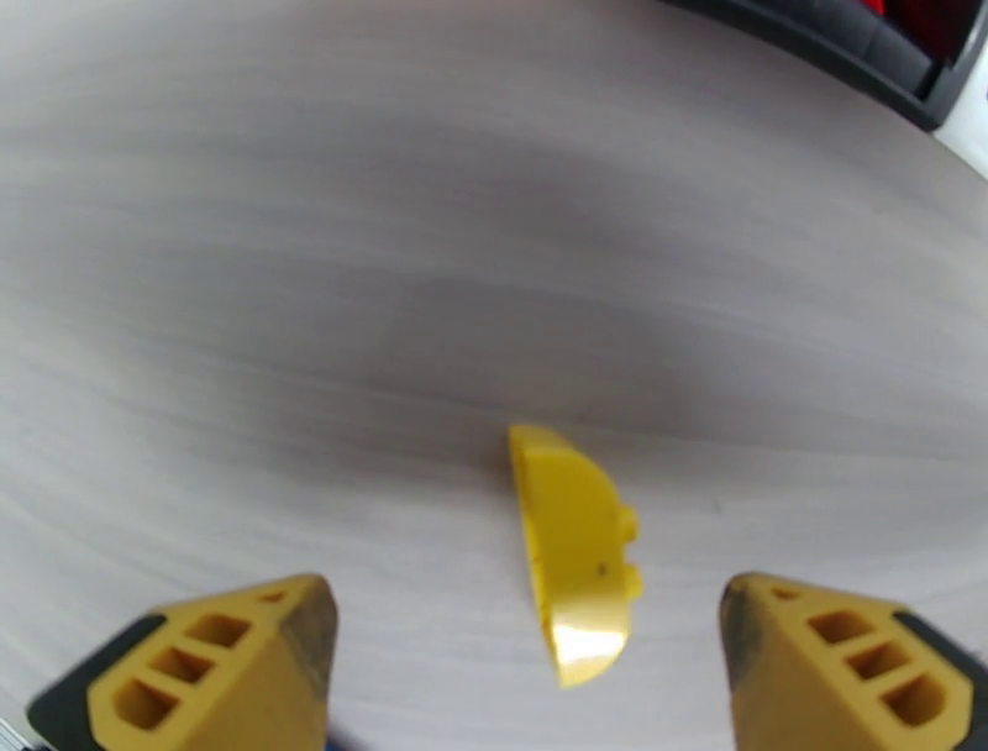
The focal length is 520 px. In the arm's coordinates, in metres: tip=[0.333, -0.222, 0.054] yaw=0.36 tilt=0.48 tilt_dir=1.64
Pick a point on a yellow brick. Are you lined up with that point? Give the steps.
Yellow brick: pixel (574, 557)
Where the gripper would land: (500, 533)
Gap right in the picture ≈ 0.013 m
Gap up in the picture ≈ 0.005 m (measured parallel to the ground, though from here the point appears below the landing spot)
Picture right, in the arm's axes = (cos(yaw), sin(yaw)) = (cos(0.36), sin(0.36)) = (0.936, 0.352)
Picture up, in the arm's axes = (-sin(yaw), cos(yaw)) = (-0.352, 0.936)
Move = gap right * picture right + gap up * picture up = 0.013 * (0.936, 0.352) + 0.005 * (-0.352, 0.936) = (0.010, 0.009) m
Target = tip + move = (0.333, -0.222) + (0.010, 0.009) = (0.343, -0.213) m
Length of the move = sqrt(0.010^2 + 0.009^2) = 0.013 m
Lined up (within 0.02 m)? 0.013 < 0.02, so yes
